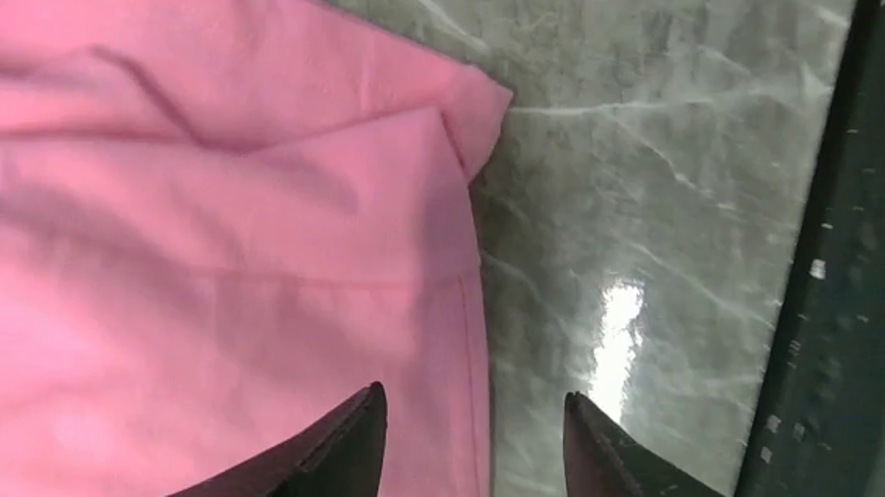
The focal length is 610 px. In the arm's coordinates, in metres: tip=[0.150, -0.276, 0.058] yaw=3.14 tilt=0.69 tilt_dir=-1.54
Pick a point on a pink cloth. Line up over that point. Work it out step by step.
Pink cloth: pixel (238, 238)
Spot straight below the gripper: (484, 360)
Error right in the picture ≈ -0.068 m
Error up in the picture ≈ 0.039 m
Picture right, in the arm's axes = (cos(yaw), sin(yaw)) = (cos(3.14), sin(3.14)) = (-1.000, 0.002)
Picture up, in the arm's axes = (-sin(yaw), cos(yaw)) = (-0.002, -1.000)
Move = error right · picture right + error up · picture up = -0.068 · (-1.000, 0.002) + 0.039 · (-0.002, -1.000) = (0.068, -0.039) m
Goal = tip + move = (0.150, -0.276) + (0.068, -0.039) = (0.218, -0.315) m
Distance to move = √(0.068² + (-0.039)²) = 0.078 m
Lined up before moving (within 0.02 m)? 0.078 ≥ 0.02, so no
